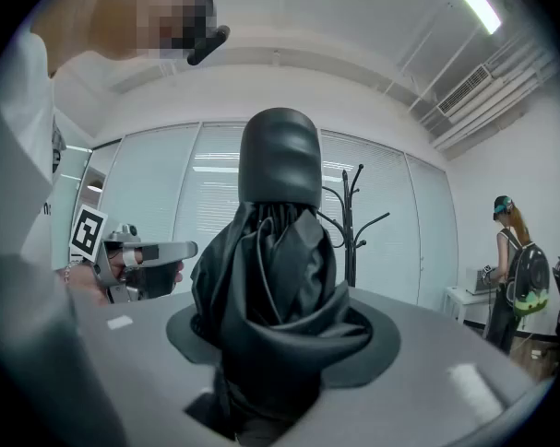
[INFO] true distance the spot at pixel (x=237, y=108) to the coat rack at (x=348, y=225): 60.8 inches
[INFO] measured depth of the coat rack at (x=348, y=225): 26.8 inches
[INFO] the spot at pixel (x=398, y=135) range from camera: 49.8 inches
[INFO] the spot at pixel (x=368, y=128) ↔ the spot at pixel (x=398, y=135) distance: 19.9 inches
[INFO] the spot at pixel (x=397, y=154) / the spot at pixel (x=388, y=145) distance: 6.3 inches
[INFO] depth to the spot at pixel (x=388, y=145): 48.0 inches
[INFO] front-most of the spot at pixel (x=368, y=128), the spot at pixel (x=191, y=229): the spot at pixel (x=191, y=229)
